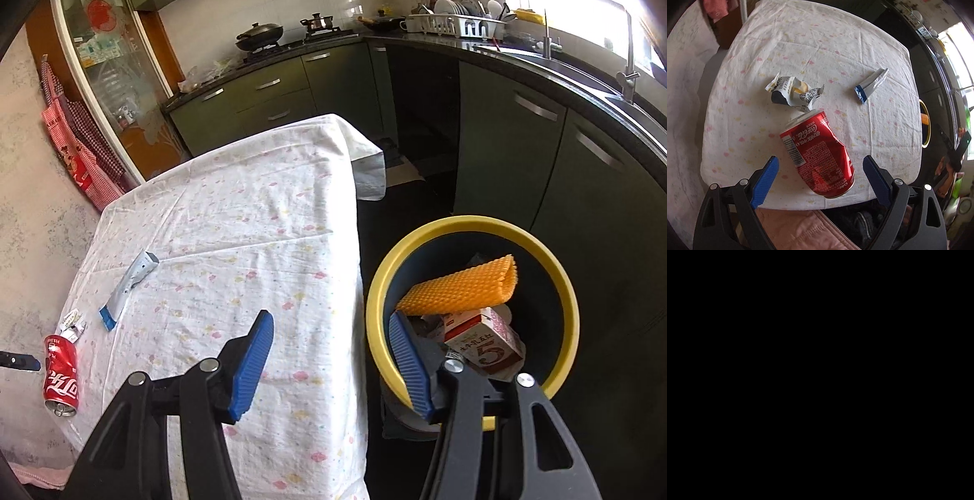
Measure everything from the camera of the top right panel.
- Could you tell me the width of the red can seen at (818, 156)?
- 6.3 cm
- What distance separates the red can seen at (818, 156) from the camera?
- 13.2 cm
